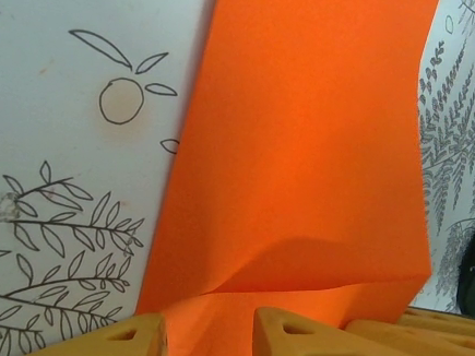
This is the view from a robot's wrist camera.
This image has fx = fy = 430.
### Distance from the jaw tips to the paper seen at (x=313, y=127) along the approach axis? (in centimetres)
That'd be 3.5 centimetres.

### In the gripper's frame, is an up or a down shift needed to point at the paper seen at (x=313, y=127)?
It's up in the gripper's frame.

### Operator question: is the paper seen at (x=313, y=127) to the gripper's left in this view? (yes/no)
no

